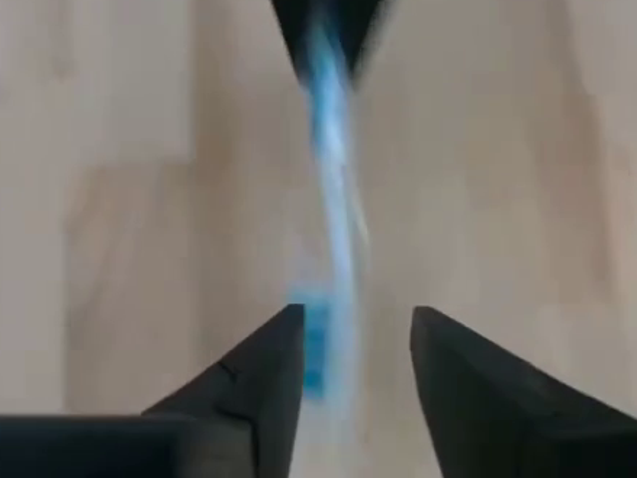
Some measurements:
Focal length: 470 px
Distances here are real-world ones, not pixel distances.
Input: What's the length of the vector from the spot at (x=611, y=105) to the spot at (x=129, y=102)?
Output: 0.171 metres
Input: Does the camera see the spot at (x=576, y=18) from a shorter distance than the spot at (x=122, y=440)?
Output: No
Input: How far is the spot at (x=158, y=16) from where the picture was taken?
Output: 0.176 metres
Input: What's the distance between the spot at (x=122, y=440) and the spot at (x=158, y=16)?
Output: 0.178 metres
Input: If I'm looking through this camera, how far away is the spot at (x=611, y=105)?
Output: 0.163 metres
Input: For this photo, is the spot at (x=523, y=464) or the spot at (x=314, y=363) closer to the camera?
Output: The spot at (x=523, y=464)
